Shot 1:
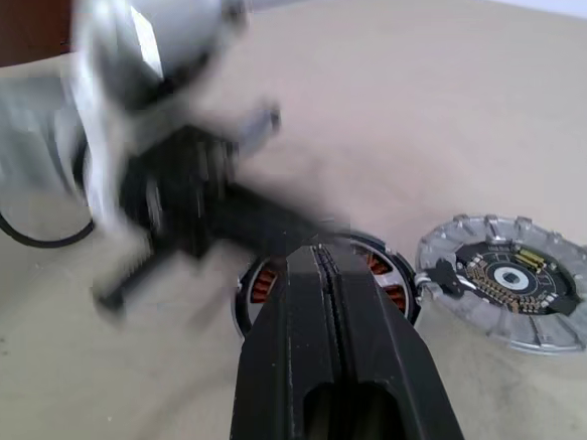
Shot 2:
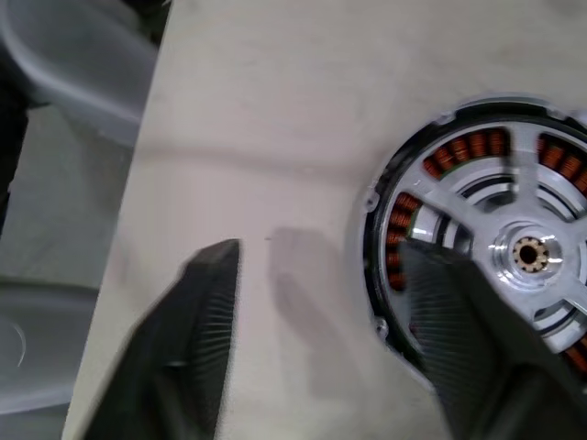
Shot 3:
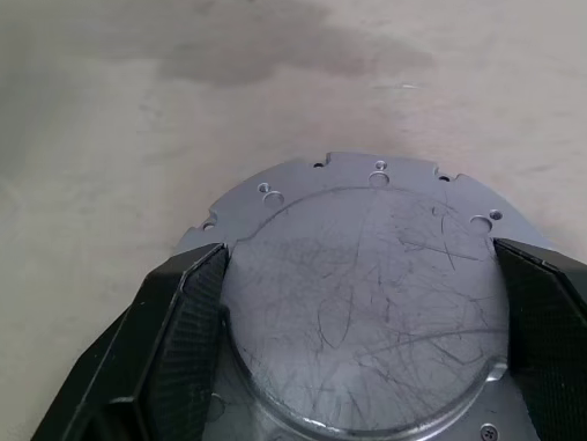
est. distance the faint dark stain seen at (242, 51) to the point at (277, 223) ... 4.7in
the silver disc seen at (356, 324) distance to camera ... 3.6in
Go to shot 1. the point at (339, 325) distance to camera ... 2.6in
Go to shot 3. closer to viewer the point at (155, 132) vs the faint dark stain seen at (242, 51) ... the point at (155, 132)
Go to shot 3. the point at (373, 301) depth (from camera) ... 3.7in
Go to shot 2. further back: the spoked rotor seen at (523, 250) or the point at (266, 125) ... the point at (266, 125)
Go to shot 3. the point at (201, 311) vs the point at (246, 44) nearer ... the point at (201, 311)
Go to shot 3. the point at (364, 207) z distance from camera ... 4.2in
